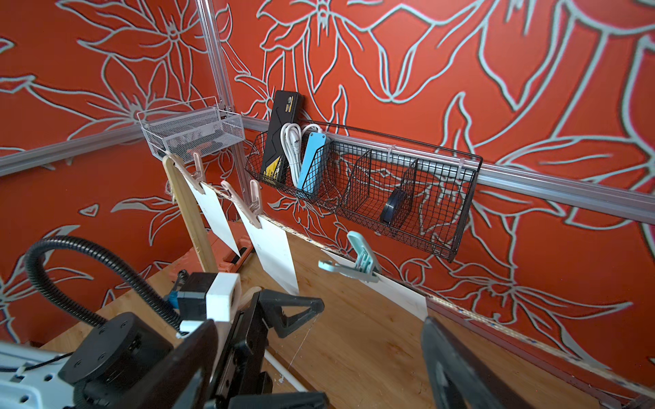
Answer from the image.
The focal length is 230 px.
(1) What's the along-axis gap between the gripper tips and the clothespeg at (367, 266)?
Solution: 3 in
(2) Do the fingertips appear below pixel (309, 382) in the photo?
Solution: no
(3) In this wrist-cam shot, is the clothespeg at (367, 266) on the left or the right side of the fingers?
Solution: right
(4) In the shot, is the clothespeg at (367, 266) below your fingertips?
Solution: no
